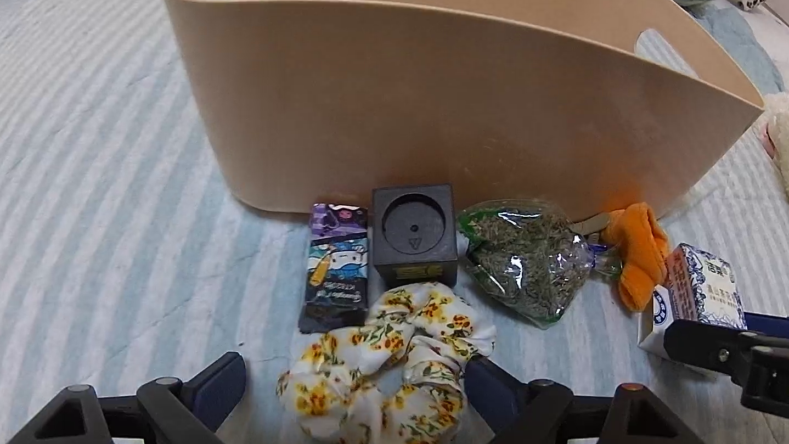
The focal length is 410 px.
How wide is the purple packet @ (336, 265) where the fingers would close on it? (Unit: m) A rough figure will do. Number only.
0.02
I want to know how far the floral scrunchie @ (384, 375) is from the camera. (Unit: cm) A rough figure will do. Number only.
14
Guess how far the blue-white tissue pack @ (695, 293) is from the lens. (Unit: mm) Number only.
144
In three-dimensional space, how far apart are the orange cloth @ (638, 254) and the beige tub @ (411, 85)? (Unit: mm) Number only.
133
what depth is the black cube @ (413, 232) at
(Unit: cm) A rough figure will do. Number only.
15
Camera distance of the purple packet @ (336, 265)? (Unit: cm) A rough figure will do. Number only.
16
